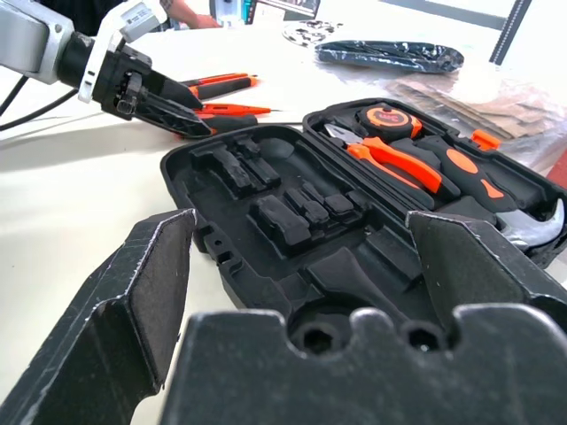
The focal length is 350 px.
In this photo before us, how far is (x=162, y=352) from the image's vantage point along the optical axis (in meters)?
0.07

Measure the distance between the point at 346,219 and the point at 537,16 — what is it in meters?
0.82

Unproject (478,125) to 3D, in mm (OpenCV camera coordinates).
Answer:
(242, -101, 423)

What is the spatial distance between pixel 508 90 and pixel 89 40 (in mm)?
523

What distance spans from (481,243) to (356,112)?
13.60 inches

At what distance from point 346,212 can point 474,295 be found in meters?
0.19

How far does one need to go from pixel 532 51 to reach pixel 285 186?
805mm

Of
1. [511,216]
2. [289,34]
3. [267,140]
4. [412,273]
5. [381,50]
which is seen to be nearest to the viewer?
[412,273]

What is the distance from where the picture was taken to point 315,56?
62.5cm

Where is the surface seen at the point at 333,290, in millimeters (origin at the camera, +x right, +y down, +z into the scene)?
(32, 48, 207)

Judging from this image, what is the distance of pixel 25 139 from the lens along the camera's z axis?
0.35 m

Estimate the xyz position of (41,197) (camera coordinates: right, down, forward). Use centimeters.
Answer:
(-19.4, -0.9, 28.6)

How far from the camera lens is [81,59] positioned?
11.85 inches

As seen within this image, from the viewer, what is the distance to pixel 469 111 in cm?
43.6

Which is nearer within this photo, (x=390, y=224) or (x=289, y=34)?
(x=390, y=224)

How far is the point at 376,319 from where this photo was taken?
5.1cm

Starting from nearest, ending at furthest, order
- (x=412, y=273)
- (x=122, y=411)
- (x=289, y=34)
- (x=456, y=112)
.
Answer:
1. (x=122, y=411)
2. (x=412, y=273)
3. (x=456, y=112)
4. (x=289, y=34)

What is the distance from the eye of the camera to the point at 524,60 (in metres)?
0.80

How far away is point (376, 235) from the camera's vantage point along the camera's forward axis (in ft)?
0.84

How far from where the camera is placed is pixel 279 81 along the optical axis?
530 mm

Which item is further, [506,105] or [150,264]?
[506,105]

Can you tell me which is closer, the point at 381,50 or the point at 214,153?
the point at 214,153

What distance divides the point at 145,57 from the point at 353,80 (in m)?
0.33
